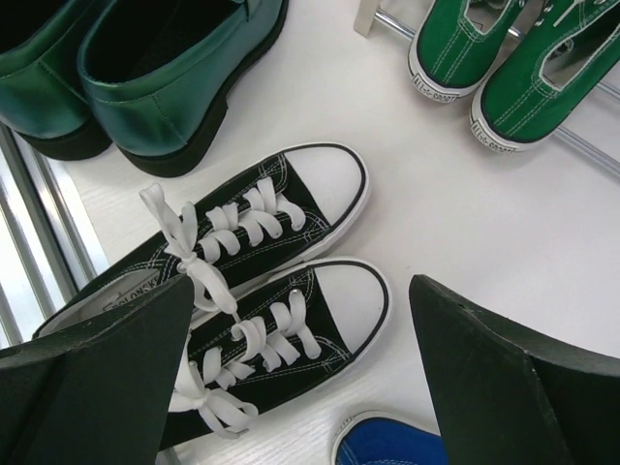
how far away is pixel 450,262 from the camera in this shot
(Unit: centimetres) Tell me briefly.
In camera coordinates, pixel 450,262 has a depth of 32.4 centimetres.
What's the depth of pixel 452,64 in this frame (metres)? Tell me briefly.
Looking through the camera, pixel 452,64 is about 0.278 metres away.
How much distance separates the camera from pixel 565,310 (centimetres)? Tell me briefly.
Pixel 565,310 is at a depth of 32.1 centimetres.
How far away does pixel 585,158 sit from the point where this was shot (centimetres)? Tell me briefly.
From the viewpoint of this photo, pixel 585,158 is 35.0 centimetres away.
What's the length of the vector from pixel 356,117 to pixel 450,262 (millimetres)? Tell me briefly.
From pixel 356,117 to pixel 450,262 it is 153 millimetres.
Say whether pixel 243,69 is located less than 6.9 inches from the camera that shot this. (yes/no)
no
